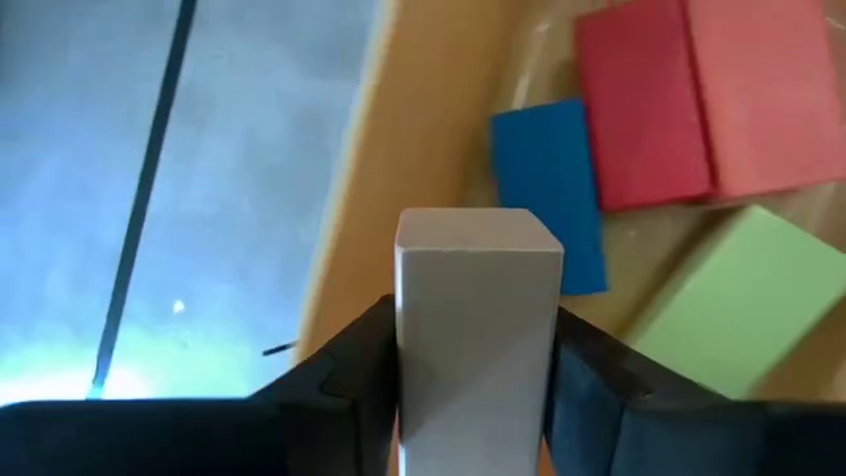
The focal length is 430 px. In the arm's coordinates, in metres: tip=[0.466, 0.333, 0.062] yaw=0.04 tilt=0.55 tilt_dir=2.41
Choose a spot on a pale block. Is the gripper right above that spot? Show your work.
Pale block: at (476, 331)
Spot straight below the gripper: (465, 316)
Gap right in the image ≈ 0.012 m
Gap up in the image ≈ 0.002 m
Image right, in the arm's axes = (cos(yaw), sin(yaw)) = (cos(0.04), sin(0.04)) = (0.999, 0.040)
Image up, in the arm's axes = (-sin(yaw), cos(yaw)) = (-0.040, 0.999)
Move = gap right × image right + gap up × image up = 0.012 × (0.999, 0.040) + 0.002 × (-0.040, 0.999) = (0.012, 0.002) m
Target = tip + move = (0.466, 0.333) + (0.012, 0.002) = (0.478, 0.335) m
Distance to move = √(0.012² + 0.002²) = 0.012 m
Lined up (within 0.02 m)? 0.012 < 0.02, so yes
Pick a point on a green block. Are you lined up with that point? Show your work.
Green block: at (734, 311)
Spot straight below the gripper: (465, 316)
Gap right in the image ≈ 0.064 m
Gap up in the image ≈ 0.000 m
Image right, in the arm's axes = (cos(yaw), sin(yaw)) = (cos(0.04), sin(0.04)) = (0.999, 0.040)
Image up, in the arm's axes = (-sin(yaw), cos(yaw)) = (-0.040, 0.999)
Move = gap right × image right + gap up × image up = 0.064 × (0.999, 0.040) + 0.000 × (-0.040, 0.999) = (0.064, 0.003) m
Target = tip + move = (0.466, 0.333) + (0.064, 0.003) = (0.530, 0.336) m
Distance to move = √(0.064² + 0.003²) = 0.064 m
Lined up (within 0.02 m)? 0.064 ≥ 0.02, so no
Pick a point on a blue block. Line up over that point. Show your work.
Blue block: at (549, 185)
Spot straight below the gripper: (465, 316)
Gap right in the image ≈ 0.017 m
Gap up in the image ≈ 0.035 m
Image right, in the arm's axes = (cos(yaw), sin(yaw)) = (cos(0.04), sin(0.04)) = (0.999, 0.040)
Image up, in the arm's axes = (-sin(yaw), cos(yaw)) = (-0.040, 0.999)
Move = gap right × image right + gap up × image up = 0.017 × (0.999, 0.040) + 0.035 × (-0.040, 0.999) = (0.016, 0.036) m
Target = tip + move = (0.466, 0.333) + (0.016, 0.036) = (0.482, 0.369) m
Distance to move = √(0.016² + 0.036²) = 0.039 m
Lined up already (within 0.02 m)? 0.039 ≥ 0.02, so no
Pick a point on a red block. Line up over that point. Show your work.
Red block: at (641, 113)
Spot straight below the gripper: (465, 316)
Gap right in the image ≈ 0.043 m
Gap up in the image ≈ 0.054 m
Image right, in the arm's axes = (cos(yaw), sin(yaw)) = (cos(0.04), sin(0.04)) = (0.999, 0.040)
Image up, in the arm's axes = (-sin(yaw), cos(yaw)) = (-0.040, 0.999)
Move = gap right × image right + gap up × image up = 0.043 × (0.999, 0.040) + 0.054 × (-0.040, 0.999) = (0.041, 0.056) m
Target = tip + move = (0.466, 0.333) + (0.041, 0.056) = (0.507, 0.389) m
Distance to move = √(0.041² + 0.056²) = 0.069 m
Lined up already (within 0.02 m)? 0.069 ≥ 0.02, so no
